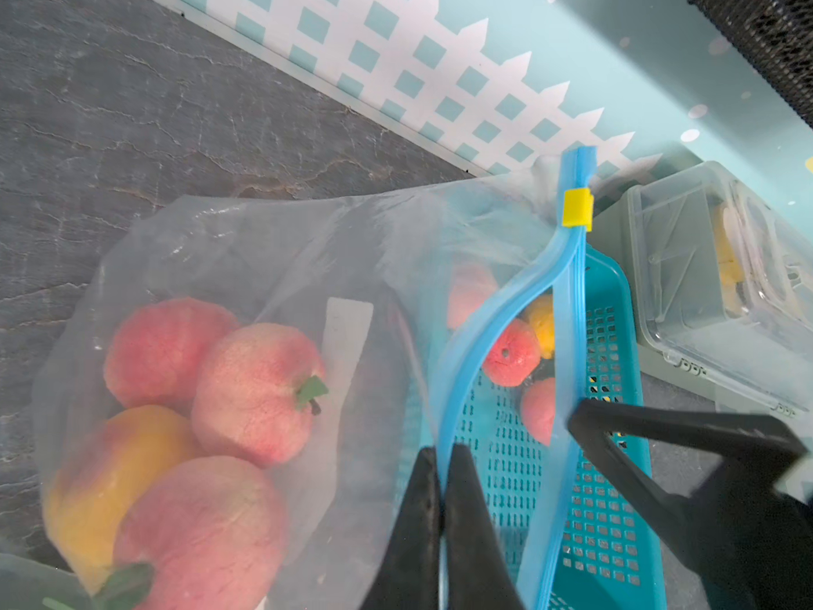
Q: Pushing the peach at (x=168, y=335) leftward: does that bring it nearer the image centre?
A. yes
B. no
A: B
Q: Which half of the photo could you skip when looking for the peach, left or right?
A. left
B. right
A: B
